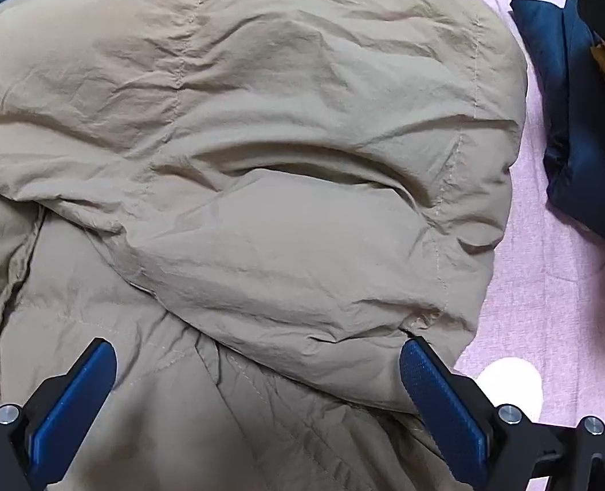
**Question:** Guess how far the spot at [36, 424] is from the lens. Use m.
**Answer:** The spot at [36, 424] sits about 0.057 meters away.

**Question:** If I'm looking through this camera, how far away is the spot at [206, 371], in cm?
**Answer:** Depth: 14.7 centimeters.

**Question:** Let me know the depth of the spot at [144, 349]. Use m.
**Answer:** It's 0.149 meters away.

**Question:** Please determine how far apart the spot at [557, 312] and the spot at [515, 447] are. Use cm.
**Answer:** Best guess: 21.0 centimeters.

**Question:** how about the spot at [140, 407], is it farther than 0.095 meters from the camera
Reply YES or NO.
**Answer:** YES

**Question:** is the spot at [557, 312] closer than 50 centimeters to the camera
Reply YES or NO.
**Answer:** YES

